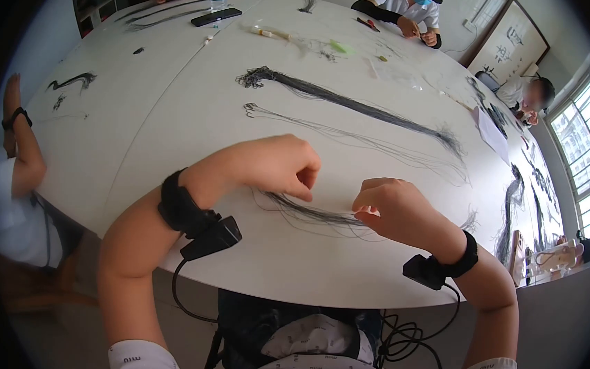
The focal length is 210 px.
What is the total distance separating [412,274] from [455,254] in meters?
0.070

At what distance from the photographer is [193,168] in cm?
18.2

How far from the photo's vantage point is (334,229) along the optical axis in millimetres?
282

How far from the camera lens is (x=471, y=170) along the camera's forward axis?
39.6 cm

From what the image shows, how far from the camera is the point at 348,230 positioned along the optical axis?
0.937 feet

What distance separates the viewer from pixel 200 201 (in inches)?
7.12

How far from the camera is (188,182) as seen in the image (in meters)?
0.176

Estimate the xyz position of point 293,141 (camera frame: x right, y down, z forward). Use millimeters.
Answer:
(-2, -46, 221)

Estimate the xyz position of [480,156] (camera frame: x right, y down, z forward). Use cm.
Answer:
(53.1, -8.7, 42.9)

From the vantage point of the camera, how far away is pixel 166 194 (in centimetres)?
17.8

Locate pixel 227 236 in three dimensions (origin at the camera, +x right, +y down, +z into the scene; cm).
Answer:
(-7.0, 5.3, 20.5)

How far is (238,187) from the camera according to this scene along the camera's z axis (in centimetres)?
18.4

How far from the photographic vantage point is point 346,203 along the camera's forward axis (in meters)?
0.299

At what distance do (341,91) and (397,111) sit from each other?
0.133 metres
